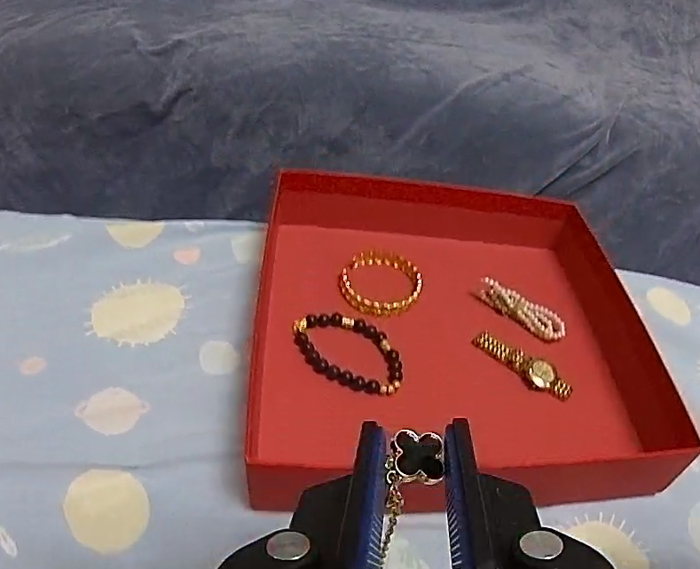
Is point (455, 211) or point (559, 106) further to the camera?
point (559, 106)

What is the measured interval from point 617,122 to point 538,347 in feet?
2.07

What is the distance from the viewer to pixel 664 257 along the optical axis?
2.865 feet

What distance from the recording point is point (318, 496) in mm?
93

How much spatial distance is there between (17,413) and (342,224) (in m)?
0.27

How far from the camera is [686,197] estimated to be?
33.00 inches

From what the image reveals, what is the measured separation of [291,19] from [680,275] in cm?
82.8

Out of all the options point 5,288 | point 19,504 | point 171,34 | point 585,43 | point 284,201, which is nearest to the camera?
point 19,504

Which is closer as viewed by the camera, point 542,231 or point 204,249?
point 204,249

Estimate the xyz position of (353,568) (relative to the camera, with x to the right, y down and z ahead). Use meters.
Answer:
(0.000, 0.040, 0.071)

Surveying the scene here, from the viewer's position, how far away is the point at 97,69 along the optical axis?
727mm

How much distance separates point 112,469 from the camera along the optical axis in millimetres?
252

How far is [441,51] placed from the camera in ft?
2.67

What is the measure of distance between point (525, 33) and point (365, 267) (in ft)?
2.71

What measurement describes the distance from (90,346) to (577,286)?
1.160 feet

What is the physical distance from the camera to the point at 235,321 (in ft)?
1.13

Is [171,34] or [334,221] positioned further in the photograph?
[171,34]

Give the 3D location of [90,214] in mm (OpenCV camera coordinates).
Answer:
(-436, -118, 841)

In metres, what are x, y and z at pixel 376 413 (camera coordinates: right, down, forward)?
(0.014, 0.073, 0.307)

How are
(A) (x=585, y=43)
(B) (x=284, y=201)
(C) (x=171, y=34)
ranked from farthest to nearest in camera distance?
(A) (x=585, y=43) → (C) (x=171, y=34) → (B) (x=284, y=201)

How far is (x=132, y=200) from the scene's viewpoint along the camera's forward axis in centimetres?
83.0

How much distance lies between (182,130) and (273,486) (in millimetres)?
665

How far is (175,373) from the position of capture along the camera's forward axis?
1.002 feet
